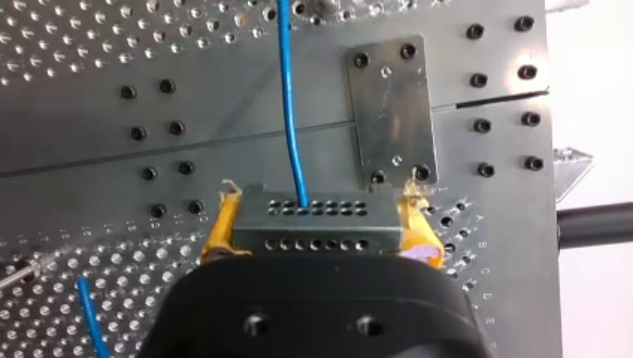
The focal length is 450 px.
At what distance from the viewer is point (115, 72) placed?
328 mm

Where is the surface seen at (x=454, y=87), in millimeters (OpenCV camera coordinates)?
(93, -64, 297)

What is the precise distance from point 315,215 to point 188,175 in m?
0.241

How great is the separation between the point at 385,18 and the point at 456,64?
0.055 meters

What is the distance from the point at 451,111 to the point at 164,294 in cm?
26.4

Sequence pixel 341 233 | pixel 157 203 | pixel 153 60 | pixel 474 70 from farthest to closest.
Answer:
pixel 157 203, pixel 153 60, pixel 474 70, pixel 341 233

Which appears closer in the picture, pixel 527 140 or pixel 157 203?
pixel 527 140

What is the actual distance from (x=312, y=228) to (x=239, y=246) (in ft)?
0.064

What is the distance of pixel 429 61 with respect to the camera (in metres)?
0.296

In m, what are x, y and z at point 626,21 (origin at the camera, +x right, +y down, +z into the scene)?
(0.203, -0.106, 0.291)

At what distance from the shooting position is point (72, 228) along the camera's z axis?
1.195 feet

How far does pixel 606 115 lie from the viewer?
0.316m

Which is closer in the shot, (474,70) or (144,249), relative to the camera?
(474,70)

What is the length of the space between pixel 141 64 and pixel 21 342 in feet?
0.906

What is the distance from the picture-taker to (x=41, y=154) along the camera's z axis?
1.155 feet

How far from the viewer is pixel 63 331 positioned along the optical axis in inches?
15.34

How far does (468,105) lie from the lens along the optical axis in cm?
29.9

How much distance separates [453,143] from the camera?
1.002 ft

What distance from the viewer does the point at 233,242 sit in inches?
4.50

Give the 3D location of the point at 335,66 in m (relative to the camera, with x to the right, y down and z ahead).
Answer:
(0.014, -0.081, 0.305)

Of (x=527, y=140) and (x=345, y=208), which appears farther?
(x=527, y=140)

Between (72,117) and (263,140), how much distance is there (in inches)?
5.86

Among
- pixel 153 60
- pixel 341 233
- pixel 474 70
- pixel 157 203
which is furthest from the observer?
pixel 157 203
